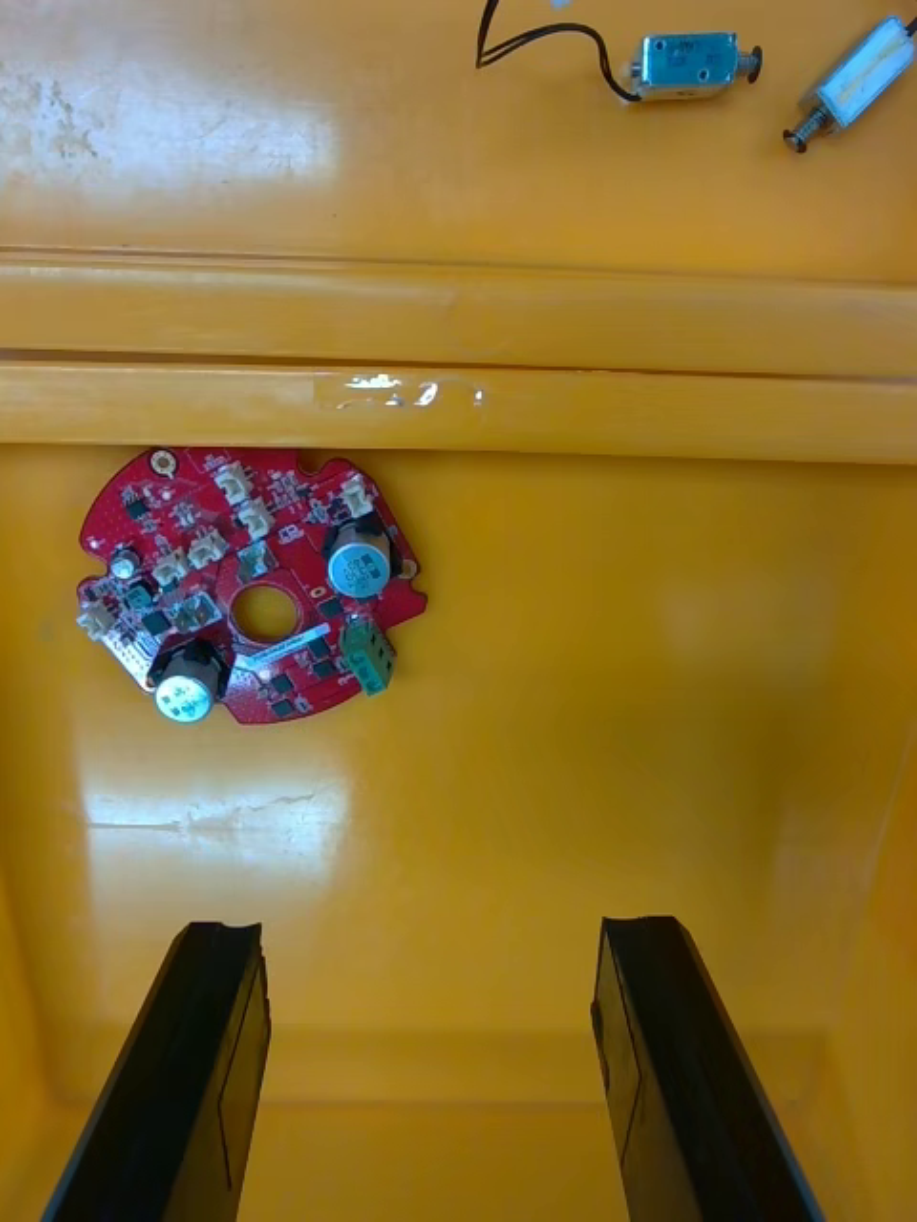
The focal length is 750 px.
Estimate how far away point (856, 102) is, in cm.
16.8
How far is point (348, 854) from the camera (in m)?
0.256
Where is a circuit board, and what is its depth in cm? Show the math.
Position in the image: (172, 548)
Edge pixels: (81, 586), (411, 586)
Size in the image = 411 - 81 = 330 px
Real size ≈ 9.2 cm
Distance from the camera = focal length · real size / size in the image = 750 · 9.2 / 330 = 20.9 cm
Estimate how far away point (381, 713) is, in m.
0.236
